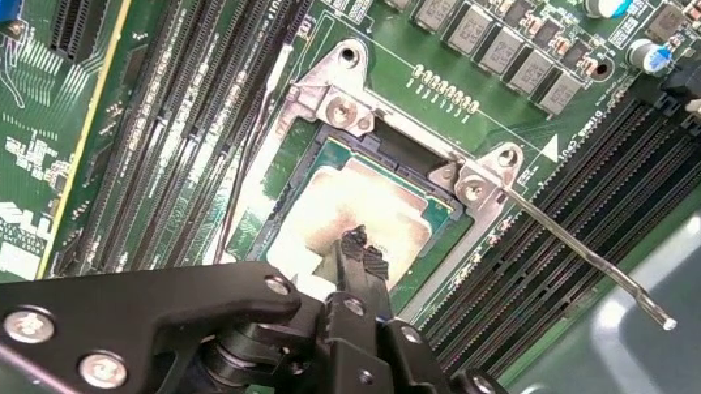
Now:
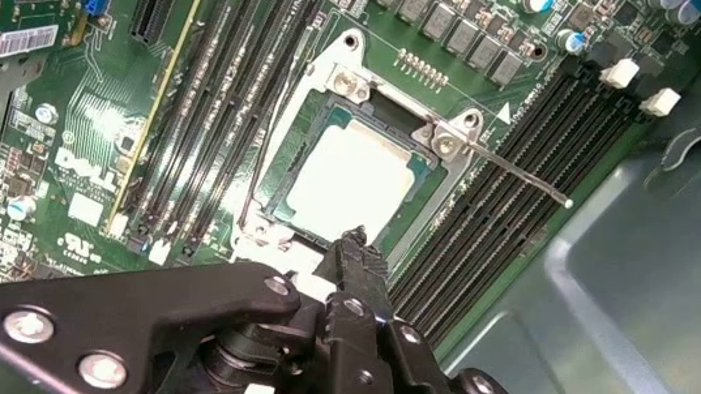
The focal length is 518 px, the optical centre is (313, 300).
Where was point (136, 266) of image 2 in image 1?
hidden
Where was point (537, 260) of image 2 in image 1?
[581, 324]
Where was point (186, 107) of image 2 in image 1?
[133, 140]
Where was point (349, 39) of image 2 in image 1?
[346, 52]
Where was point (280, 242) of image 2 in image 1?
hidden
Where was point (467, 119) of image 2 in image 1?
[503, 156]
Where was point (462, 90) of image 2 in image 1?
[497, 119]
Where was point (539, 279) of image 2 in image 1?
[583, 347]
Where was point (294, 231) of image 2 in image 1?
hidden
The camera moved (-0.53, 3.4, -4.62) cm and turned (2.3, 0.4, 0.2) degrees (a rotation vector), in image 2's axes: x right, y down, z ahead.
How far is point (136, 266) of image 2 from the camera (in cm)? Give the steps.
Match in image 1: hidden, so can't triangulate
Estimated depth ~ 24.3 cm
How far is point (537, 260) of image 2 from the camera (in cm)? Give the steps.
Match in image 1: (581, 324)
Lens distortion: small
Corrected for the turn = (581, 324) rotated by (-2.3, -0.4, -0.2) degrees = (577, 344)
Shift in y = 344 - 260 = 84 px
Pixels from centre = 344 - 300 = 44 px
Depth = (focal length * move down - pixels from centre * move ahead) / shift = (518 * 3.4 - 44 * (-4.62)) / 84 = (1761.2 - (-203.28)) / 84 = 1964.48 / 84 = 23.4 cm
